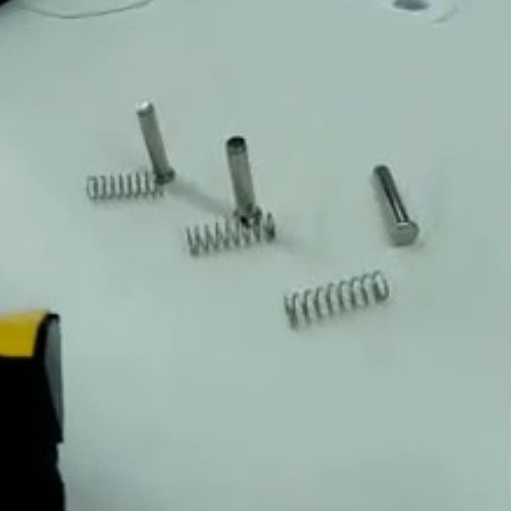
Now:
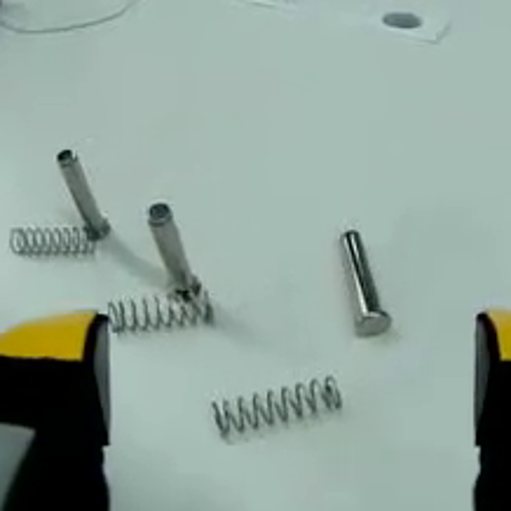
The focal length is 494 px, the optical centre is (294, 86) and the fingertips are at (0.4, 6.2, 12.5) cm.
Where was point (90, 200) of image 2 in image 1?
[160, 148]
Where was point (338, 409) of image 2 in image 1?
[385, 299]
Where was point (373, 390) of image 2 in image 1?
[410, 287]
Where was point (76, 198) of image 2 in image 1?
[149, 146]
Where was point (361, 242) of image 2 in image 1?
[391, 174]
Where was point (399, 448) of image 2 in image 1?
[435, 329]
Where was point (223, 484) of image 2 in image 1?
[292, 363]
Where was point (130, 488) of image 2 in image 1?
[212, 369]
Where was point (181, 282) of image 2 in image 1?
[246, 210]
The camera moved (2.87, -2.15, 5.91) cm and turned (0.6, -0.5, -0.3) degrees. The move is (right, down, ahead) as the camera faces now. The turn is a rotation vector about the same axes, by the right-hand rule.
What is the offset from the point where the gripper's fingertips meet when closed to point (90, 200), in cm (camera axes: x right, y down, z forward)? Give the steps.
Same point in image 1: (160, 148)
Lens distortion: too large to triangulate
Depth by eye ≈ 25.2 cm
Right of the camera ≈ -11.3 cm
Down from the camera ≈ 6.3 cm
From the fingertips = (right, down, depth) - fingertips = (-11.3, 6.3, 25.2) - (0.4, 6.2, 12.5) = (-11.7, 0.1, 12.7) cm
Between the fingers? no
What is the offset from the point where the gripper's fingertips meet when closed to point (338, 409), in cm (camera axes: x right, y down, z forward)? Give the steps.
Same point in image 1: (385, 299)
Lens distortion: too large to triangulate
Depth by eye ≈ 17.3 cm
Right of the camera ≈ 1.8 cm
Down from the camera ≈ 13.4 cm
From the fingertips = (right, down, depth) - fingertips = (1.8, 13.4, 17.3) - (0.4, 6.2, 12.5) = (1.4, 7.2, 4.8) cm
Between the fingers? no
